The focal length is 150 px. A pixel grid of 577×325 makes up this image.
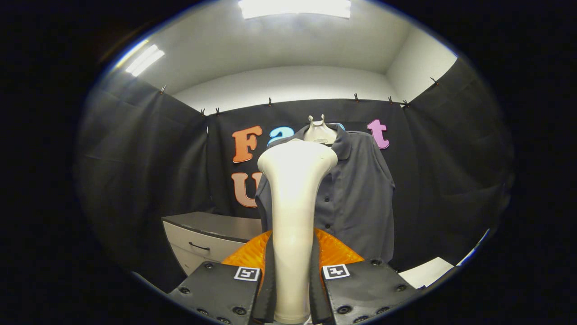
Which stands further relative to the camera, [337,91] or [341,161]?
[337,91]

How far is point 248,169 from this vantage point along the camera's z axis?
3.673 ft

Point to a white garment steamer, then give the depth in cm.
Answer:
(293,212), 11.6 cm

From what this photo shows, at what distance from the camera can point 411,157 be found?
3.044 feet

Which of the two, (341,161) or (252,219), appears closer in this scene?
(341,161)

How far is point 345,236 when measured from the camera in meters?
0.38

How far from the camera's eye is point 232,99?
5.902ft

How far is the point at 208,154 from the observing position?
3.942 ft

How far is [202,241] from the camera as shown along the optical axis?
17.05 inches

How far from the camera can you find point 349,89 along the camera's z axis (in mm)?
1774

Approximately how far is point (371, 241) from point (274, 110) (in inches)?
49.15

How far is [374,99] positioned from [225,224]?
5.305ft

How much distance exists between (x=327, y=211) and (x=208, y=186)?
1126mm

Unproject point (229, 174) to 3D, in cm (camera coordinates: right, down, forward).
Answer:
(-51.6, 5.7, 114.2)

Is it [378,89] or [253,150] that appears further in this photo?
[378,89]

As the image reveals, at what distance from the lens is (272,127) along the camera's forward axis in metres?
1.16

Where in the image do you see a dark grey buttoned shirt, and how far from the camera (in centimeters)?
[356, 198], 40.6 centimeters

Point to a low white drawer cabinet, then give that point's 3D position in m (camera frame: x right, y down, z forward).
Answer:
[203,236], at (-0.341, 0.301, 0.434)

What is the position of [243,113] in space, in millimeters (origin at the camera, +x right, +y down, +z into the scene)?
(-444, -576, 1227)

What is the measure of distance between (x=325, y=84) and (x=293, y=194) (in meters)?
2.27
